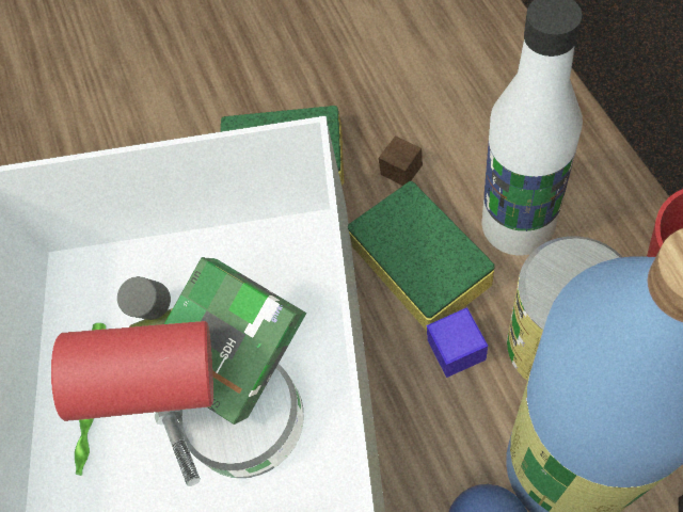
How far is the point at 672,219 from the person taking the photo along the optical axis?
512 mm

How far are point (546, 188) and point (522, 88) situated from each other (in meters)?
0.088

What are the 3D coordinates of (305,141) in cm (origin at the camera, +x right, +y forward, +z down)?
(-2.6, 54.9, -8.4)

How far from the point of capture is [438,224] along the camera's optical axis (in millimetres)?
578

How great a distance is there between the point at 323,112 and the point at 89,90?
0.245m

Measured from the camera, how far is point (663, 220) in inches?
19.69

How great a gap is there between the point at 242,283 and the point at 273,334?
40mm

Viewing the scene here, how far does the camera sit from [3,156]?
708 millimetres

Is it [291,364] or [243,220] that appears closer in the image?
[291,364]

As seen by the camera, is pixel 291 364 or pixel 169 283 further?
pixel 169 283

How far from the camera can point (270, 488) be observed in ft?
1.748

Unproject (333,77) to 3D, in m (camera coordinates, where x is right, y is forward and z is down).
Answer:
(-0.007, 0.705, -0.168)

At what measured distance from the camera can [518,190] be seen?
51.3 cm

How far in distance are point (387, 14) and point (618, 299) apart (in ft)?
1.722

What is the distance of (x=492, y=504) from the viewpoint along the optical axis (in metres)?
0.461

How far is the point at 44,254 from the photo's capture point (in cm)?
64.0

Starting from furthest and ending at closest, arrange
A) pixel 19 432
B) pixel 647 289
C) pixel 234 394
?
pixel 19 432
pixel 234 394
pixel 647 289
